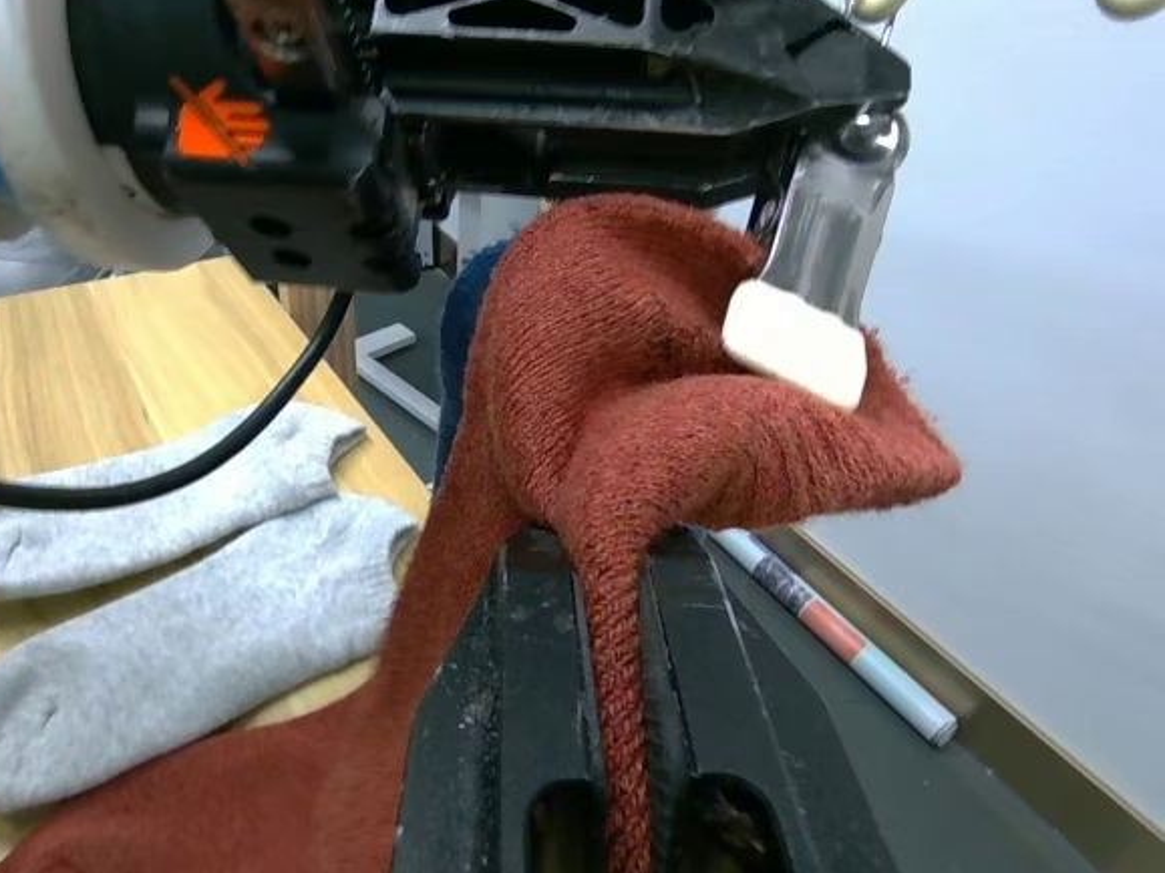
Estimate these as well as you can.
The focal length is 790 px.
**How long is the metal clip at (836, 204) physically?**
around 1.0 in

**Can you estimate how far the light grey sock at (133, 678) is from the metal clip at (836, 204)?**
Estimated: 10.7 in.

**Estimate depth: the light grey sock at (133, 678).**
10.8 in from the camera.

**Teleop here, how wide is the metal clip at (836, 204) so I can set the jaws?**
Looks like 0.5 in.

